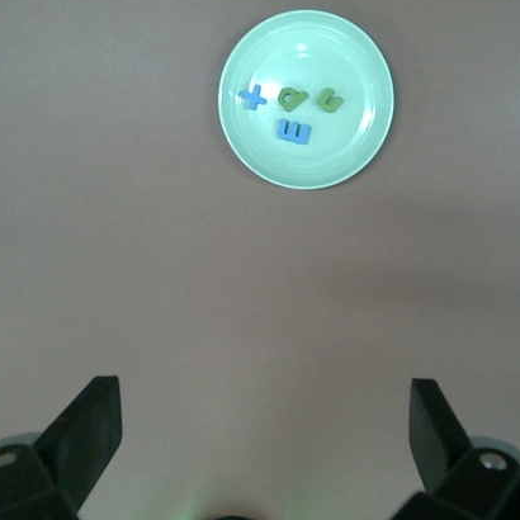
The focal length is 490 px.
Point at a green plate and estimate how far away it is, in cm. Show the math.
Pixel: (307, 83)
Edges: (306, 10), (306, 188)
Size in the image = 188 - 10 = 178 px
Physical size ≈ 20.0 cm
Distance from the camera = focal length · physical size / size in the image = 490 · 20.0 / 178 = 55.1 cm
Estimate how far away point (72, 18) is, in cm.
57.1
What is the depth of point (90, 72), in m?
0.581
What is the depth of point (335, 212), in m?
0.608
